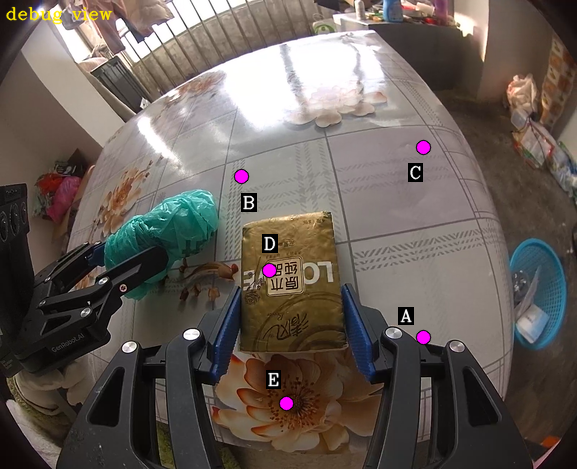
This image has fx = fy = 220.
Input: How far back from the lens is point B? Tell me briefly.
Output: The depth is 19.0 centimetres.
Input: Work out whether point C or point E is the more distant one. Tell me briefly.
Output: Point C, by depth.
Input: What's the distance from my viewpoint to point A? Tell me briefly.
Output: The depth is 10.6 centimetres.
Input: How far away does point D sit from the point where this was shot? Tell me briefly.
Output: The depth is 11.5 centimetres.
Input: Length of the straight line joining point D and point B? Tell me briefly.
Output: About 11.0 centimetres apart.
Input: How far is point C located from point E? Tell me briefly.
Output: approx 21.8 centimetres
